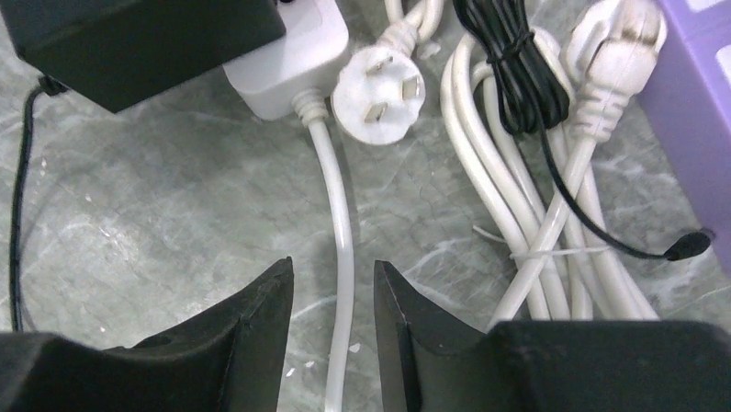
**After a quarter turn counterclockwise, is the purple socket strip located at column 686, row 96 above or below the white power strip located at column 291, row 66?**
above

**To make space for a caption beside the purple socket strip located at column 686, row 96, away from the white power strip located at column 291, row 66, should the image be padded on the right or left edge?**
right

